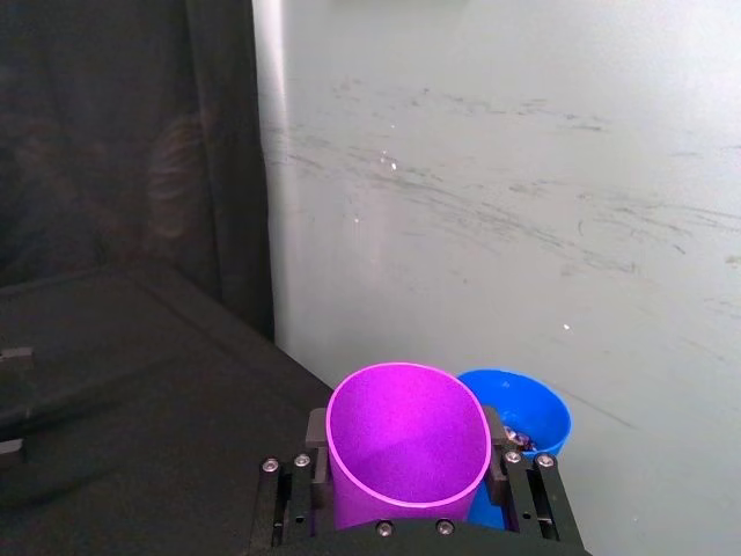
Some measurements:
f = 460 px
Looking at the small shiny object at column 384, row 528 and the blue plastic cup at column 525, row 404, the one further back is the blue plastic cup.
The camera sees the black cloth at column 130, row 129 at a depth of 0.715 m.
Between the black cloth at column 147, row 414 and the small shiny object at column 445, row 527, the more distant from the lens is the black cloth.
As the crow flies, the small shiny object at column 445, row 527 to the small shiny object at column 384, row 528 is 0.012 m.
